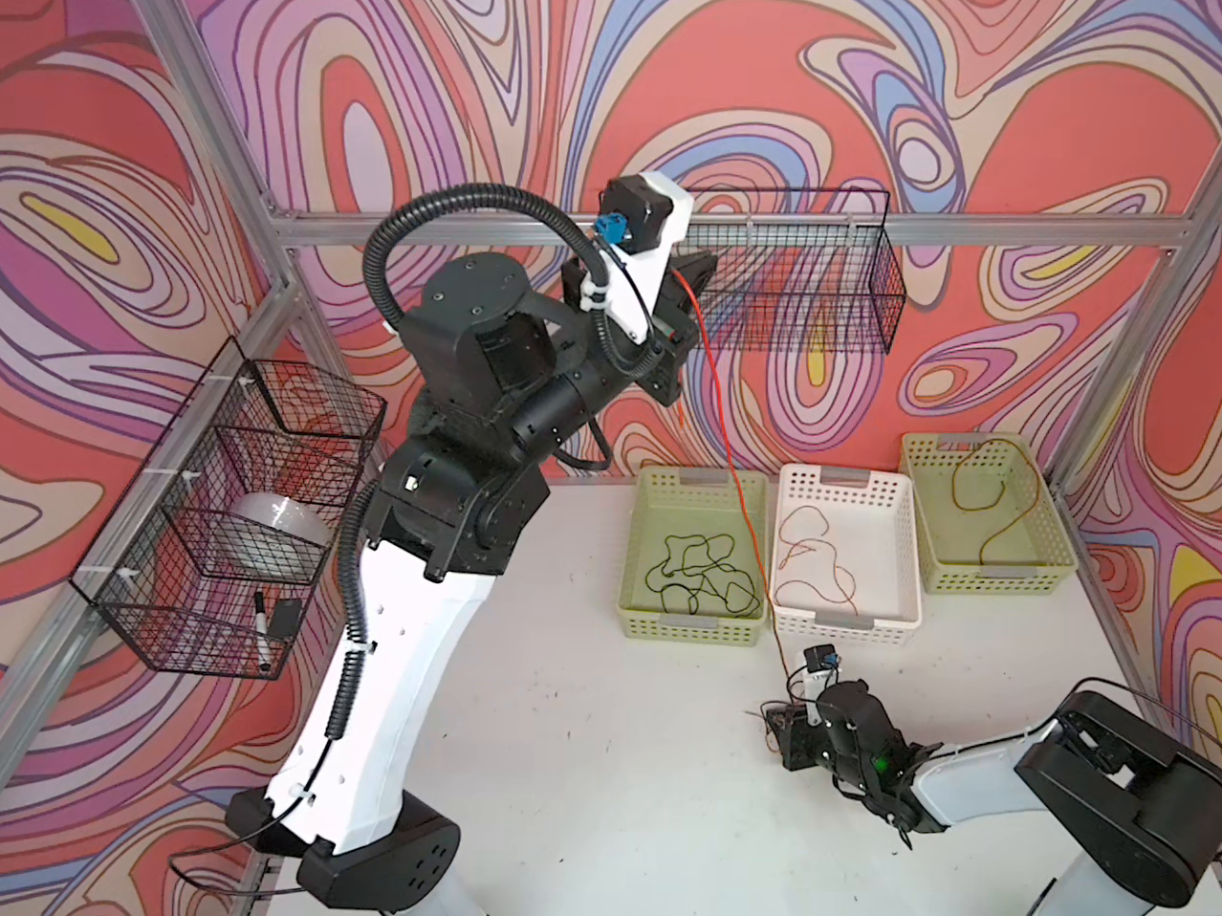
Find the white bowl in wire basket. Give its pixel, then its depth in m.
(292, 522), 0.745 m
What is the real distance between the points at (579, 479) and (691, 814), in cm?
63.7
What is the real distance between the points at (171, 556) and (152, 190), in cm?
38.7
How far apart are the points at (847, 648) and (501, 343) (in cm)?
76.2
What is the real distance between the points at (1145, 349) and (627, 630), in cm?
88.7
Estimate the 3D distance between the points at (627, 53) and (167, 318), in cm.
59.0
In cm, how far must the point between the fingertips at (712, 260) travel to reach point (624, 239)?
13.6
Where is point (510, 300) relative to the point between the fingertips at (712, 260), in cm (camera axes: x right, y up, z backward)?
-10.8, -8.2, 14.9
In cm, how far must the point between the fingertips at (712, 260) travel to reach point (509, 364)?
20.4
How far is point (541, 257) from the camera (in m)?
0.98
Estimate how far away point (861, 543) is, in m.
1.15
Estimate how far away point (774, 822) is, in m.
0.86
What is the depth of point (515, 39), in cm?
79.2
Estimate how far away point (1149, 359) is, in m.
1.05
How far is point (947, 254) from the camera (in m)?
0.99
